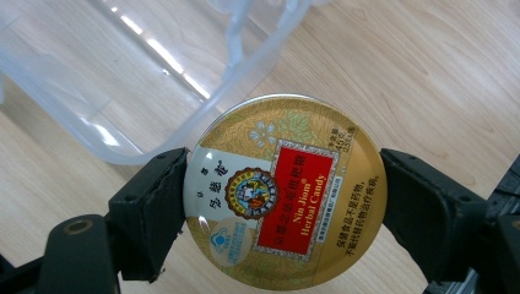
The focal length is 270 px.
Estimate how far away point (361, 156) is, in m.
0.08
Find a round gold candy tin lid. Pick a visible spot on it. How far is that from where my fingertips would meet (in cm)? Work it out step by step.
Where the fingertips would meet: at (280, 167), depth ≈ 11.2 cm
Round gold candy tin lid: at (286, 180), depth ≈ 8.4 cm
Forward = object depth − fingertip depth = 8.4 − 11.2 = -2.8 cm
Right of the fingertips ≈ 0.0 cm
Down from the fingertips ≈ 0.2 cm
Straight-line distance = √(forward² + right² + down²) = √((-2.8)² + 0.0² + 0.2²) = 2.8 cm
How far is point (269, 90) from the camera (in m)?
0.27
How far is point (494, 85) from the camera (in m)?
0.30
